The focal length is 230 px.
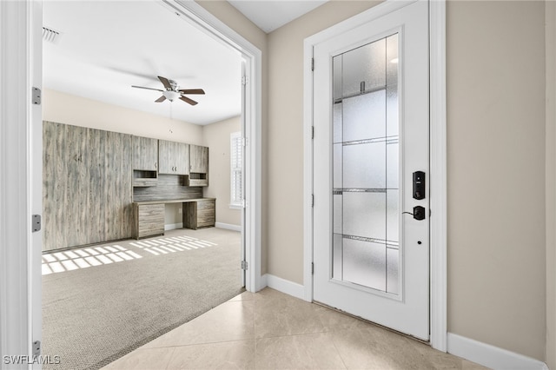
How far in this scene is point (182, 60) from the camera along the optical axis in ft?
10.6

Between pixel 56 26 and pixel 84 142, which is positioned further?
pixel 84 142

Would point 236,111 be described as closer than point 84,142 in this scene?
No

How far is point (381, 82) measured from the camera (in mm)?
1792

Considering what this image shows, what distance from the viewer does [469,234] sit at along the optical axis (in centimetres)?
146

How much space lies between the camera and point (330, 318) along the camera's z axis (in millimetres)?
1904

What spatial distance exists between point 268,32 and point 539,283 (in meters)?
2.93

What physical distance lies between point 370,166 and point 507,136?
79 centimetres

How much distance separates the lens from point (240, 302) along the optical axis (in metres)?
2.17

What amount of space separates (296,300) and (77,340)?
1693mm

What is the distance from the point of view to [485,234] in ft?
4.63

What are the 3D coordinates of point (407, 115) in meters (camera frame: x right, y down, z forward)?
(0.93, -0.51, 1.68)

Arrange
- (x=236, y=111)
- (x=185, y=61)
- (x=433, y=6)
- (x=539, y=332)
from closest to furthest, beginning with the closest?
(x=539, y=332) → (x=433, y=6) → (x=185, y=61) → (x=236, y=111)

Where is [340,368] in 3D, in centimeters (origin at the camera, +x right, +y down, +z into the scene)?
(38, 110, 138)

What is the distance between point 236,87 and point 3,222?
3740 millimetres

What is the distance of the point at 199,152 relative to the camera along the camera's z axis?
6.27 m

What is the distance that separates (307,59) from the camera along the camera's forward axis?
218 cm

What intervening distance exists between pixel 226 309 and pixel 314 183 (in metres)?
1.38

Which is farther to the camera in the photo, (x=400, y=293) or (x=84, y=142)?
(x=84, y=142)

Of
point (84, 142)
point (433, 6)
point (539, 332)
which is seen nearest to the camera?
point (539, 332)

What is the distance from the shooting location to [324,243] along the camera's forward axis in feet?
6.84

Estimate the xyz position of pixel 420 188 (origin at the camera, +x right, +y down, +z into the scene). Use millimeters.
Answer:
(990, 21, 1605)

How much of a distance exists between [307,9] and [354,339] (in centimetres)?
281
